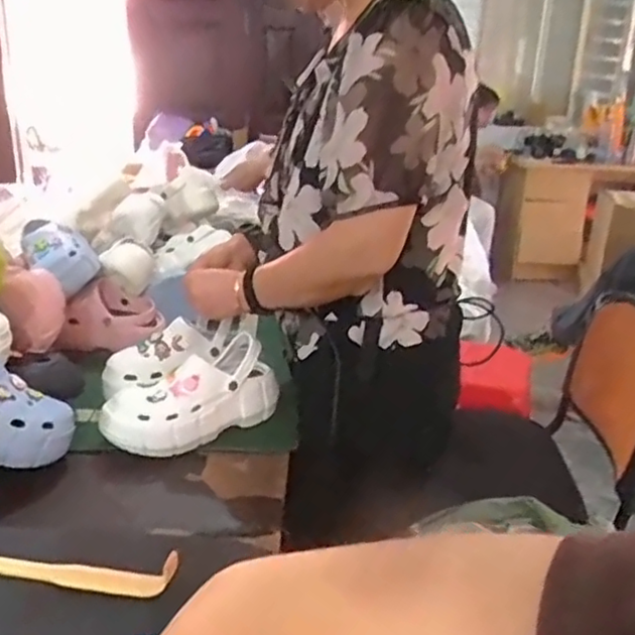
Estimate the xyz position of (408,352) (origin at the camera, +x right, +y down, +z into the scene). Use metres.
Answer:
(0.128, 0.049, 0.935)

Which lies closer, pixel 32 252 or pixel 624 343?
pixel 32 252

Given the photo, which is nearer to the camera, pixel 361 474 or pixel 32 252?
pixel 361 474

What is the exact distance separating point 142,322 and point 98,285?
127mm

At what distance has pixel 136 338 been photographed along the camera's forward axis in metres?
1.232

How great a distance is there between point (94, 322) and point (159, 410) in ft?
1.187

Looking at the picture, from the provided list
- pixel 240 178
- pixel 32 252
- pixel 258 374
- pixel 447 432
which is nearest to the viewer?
pixel 447 432

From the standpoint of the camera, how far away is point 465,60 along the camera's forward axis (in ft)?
2.712

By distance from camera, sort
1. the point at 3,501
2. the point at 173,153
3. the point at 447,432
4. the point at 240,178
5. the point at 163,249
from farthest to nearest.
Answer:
1. the point at 173,153
2. the point at 240,178
3. the point at 163,249
4. the point at 447,432
5. the point at 3,501

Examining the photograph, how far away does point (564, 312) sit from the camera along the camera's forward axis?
2515mm

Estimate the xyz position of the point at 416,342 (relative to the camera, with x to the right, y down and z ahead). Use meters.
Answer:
(0.140, 0.035, 0.938)

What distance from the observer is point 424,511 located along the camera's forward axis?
3.447ft

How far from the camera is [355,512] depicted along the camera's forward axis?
3.547ft

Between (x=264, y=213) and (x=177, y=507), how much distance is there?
0.442 meters

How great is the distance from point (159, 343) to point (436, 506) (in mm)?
511

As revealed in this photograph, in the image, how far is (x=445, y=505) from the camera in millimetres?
1037

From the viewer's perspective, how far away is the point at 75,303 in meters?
1.205

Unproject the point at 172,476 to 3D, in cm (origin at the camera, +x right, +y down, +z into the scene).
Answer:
(-20.0, 22.0, 92.2)

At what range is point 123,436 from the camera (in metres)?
0.928

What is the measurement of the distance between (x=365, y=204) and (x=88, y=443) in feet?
1.775

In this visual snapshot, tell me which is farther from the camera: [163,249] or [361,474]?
[163,249]

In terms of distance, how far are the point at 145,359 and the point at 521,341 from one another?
5.846ft

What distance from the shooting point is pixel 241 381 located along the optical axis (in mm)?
1005
